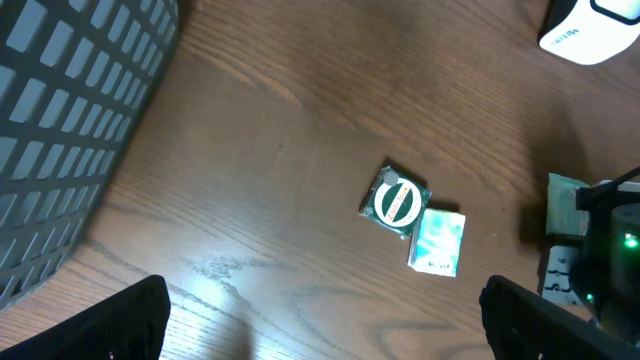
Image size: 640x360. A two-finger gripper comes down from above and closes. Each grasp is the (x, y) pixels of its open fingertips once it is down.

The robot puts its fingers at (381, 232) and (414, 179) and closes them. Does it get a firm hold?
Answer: Yes

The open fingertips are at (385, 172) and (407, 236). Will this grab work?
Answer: No

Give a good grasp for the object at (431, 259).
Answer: [[382, 238], [425, 180]]

